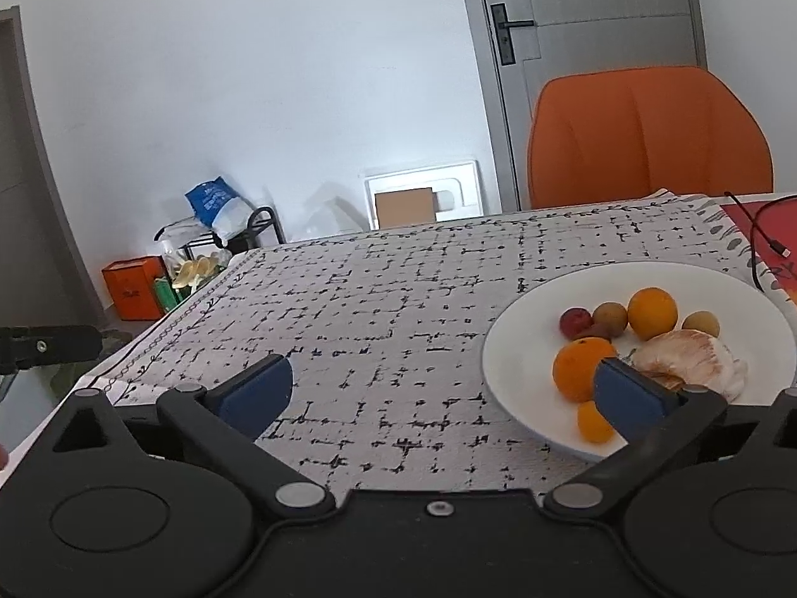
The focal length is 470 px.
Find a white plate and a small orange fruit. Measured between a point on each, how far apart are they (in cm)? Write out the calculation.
White plate: at (523, 343), depth ≈ 32.3 cm
Small orange fruit: at (576, 361), depth ≈ 27.4 cm
Offset in the image plane ≈ 2.5 cm
Depth offset = 32.3 − 27.4 = 4.9 cm
Distance = √(offset in the image plane² + depth offset²) = √(2.5² + 4.9²) = 5.5 cm
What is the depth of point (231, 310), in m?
0.515
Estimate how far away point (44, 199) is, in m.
1.963
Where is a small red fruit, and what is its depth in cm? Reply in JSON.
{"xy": [576, 321], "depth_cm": 32.8}
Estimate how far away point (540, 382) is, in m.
0.298
